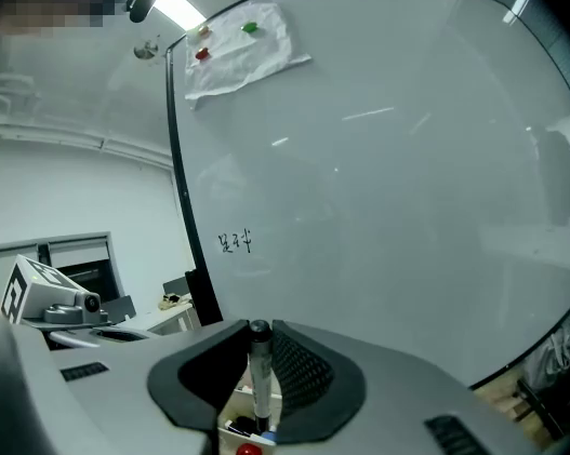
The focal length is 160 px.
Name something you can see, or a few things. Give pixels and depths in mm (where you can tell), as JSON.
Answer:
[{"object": "whiteboard", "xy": [405, 183], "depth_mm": 153}, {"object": "black marker", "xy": [259, 385]}, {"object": "red cap", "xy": [248, 454]}]

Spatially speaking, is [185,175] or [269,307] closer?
[269,307]

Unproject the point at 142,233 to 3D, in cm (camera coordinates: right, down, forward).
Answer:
(-183.1, 4.9, 164.6)

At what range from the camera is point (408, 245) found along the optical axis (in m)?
0.15

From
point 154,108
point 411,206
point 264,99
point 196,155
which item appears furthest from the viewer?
point 154,108

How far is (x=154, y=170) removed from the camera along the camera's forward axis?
202.2cm

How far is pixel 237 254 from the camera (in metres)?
0.20

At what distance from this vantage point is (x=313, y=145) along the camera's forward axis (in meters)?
0.17

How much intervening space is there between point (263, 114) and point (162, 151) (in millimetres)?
2575

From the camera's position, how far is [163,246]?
1900mm

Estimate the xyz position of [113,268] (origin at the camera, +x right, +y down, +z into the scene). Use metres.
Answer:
(-1.975, 0.438, 1.247)

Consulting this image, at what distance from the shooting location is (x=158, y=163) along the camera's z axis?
2.00m

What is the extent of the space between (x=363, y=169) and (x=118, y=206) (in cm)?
246.1

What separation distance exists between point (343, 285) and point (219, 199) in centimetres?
18.7

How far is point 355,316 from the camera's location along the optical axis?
0.547 feet

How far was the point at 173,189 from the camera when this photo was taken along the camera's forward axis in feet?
7.60

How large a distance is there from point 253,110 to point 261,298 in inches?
9.71

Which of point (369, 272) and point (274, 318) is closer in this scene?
point (369, 272)
